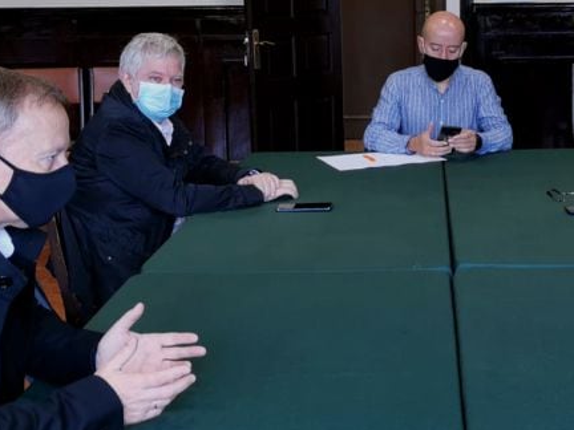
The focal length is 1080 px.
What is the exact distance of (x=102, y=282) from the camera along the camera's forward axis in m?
3.52

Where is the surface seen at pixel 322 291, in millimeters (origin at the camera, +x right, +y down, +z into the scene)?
(83, 175, 2505)

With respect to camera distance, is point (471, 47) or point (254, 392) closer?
point (254, 392)

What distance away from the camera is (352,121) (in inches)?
376

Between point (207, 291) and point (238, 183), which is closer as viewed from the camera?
point (207, 291)

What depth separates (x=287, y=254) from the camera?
113 inches

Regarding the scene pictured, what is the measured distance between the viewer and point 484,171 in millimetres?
3956

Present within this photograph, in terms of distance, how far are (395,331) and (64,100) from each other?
781mm

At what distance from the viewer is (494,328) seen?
2.19m

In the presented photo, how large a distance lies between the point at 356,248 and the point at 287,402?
41.1 inches

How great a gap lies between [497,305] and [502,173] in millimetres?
1656

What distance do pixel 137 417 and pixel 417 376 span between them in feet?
1.63

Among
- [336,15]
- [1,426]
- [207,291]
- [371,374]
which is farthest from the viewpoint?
[336,15]

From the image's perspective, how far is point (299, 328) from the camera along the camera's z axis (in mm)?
2248

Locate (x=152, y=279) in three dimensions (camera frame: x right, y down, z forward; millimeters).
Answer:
(-314, 152, 2654)

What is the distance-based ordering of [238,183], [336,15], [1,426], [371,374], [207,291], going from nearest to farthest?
[1,426] → [371,374] → [207,291] → [238,183] → [336,15]

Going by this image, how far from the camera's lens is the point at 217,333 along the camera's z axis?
2.24m

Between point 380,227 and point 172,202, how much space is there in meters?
0.67

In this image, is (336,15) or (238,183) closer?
(238,183)

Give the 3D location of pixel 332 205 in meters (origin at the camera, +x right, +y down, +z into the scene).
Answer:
(0.15, -0.03, 3.43)

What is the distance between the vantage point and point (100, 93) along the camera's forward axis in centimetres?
704

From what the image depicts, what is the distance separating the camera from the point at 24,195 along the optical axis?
1.91 meters

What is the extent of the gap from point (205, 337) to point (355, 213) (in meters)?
1.18
